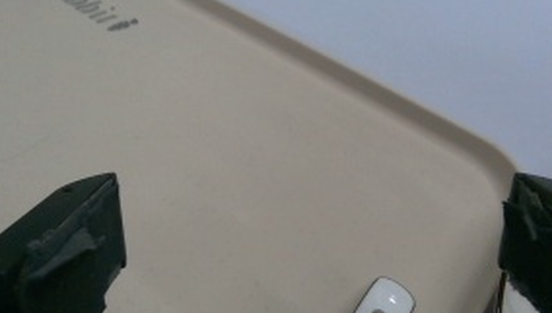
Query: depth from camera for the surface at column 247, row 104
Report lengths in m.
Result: 0.229 meters
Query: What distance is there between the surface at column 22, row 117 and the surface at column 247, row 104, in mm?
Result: 120 millimeters
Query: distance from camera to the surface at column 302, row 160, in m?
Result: 0.206 meters
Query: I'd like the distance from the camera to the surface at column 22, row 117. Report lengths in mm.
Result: 223 millimeters
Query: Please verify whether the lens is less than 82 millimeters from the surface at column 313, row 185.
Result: no
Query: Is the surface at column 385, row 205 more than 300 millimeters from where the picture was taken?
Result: no
